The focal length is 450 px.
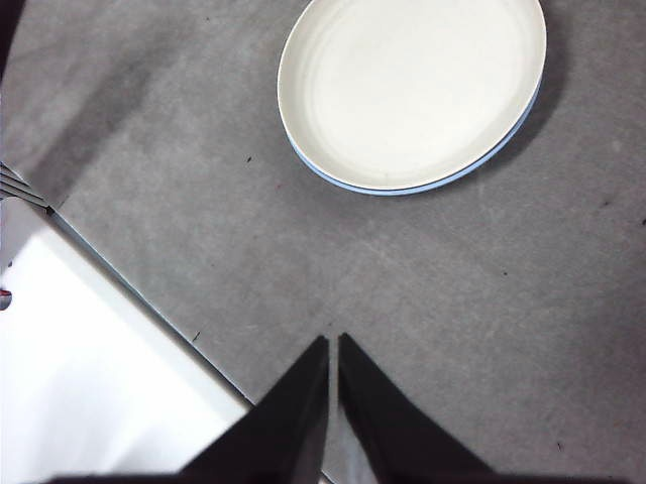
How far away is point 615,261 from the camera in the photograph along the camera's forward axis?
0.29m

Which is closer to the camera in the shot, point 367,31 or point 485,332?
point 485,332

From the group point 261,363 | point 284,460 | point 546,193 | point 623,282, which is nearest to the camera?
point 284,460

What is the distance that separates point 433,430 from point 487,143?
26.7 cm

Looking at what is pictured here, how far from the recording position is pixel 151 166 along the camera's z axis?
439mm

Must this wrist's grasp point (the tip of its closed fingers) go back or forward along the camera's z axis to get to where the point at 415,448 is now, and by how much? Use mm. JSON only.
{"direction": "back", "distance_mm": 51}

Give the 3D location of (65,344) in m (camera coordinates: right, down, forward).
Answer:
(-0.236, 0.092, 0.406)

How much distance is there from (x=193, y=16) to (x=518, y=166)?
0.37 meters

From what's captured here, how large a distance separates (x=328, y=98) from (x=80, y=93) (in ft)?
0.99

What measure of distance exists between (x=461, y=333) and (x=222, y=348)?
0.18 m

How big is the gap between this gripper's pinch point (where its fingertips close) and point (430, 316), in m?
0.20

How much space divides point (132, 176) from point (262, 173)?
0.463 ft

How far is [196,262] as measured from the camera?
0.39 metres

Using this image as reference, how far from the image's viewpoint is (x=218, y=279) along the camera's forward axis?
0.38 m

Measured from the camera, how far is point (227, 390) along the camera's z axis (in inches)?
13.54

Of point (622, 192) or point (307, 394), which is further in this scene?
point (622, 192)

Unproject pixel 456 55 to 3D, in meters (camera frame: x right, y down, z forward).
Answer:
(0.098, -0.144, 0.357)

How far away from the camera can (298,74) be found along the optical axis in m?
0.39

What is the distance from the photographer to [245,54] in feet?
1.45

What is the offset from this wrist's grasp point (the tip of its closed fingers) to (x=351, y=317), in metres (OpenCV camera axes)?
(0.014, 0.026, 0.208)

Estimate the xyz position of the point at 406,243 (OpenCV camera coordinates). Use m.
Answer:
(0.055, 0.002, 0.335)

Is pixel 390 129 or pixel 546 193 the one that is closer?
pixel 546 193

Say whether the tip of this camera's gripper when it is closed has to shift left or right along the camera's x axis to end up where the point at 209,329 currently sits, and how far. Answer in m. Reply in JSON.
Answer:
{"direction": "left", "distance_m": 0.099}

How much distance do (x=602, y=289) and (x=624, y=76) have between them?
0.507 feet

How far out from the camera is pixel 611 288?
0.28 metres

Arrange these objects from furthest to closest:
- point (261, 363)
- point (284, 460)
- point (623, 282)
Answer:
point (261, 363)
point (623, 282)
point (284, 460)

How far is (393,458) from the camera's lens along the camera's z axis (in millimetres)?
69
